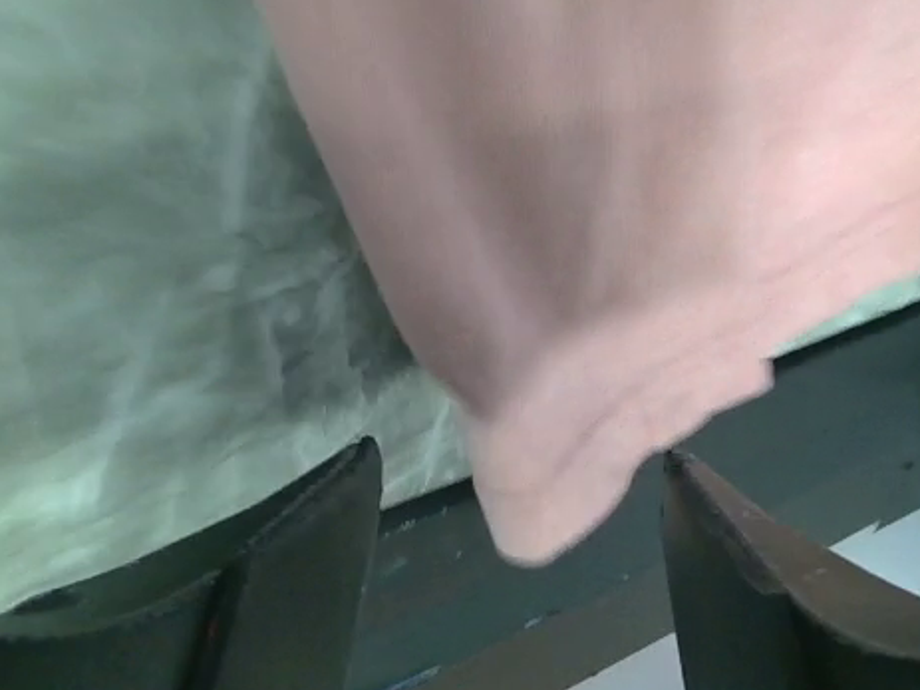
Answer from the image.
Query: In gripper-forward terms, how far away is the pink fabric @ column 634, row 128 from the tips? Answer in a sentence.
Result: The approach depth from the fingertips to the pink fabric is about 6.1 centimeters.
Query: Is the pink fabric to the gripper's left or to its right? Tell me briefly.
Result: Measured against the claw, the pink fabric lies right.
